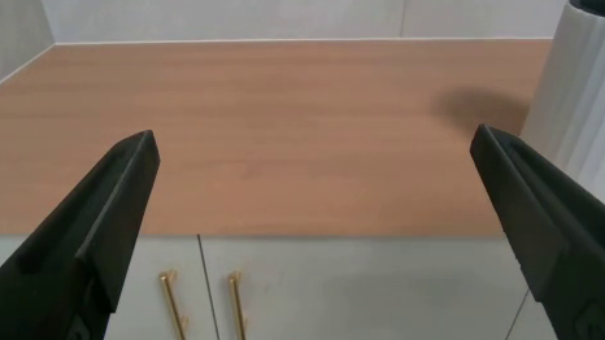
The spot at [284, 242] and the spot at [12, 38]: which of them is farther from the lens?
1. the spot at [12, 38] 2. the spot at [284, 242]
1.
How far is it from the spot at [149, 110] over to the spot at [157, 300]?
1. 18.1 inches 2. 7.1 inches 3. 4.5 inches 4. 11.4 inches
4.
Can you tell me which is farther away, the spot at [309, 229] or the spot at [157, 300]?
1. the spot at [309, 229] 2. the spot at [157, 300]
2.
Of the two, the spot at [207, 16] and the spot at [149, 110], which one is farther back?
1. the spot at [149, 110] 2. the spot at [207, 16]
2.
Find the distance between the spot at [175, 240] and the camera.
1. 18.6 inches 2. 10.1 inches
1.
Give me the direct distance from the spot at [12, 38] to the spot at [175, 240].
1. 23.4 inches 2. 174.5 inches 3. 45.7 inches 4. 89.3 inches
1.
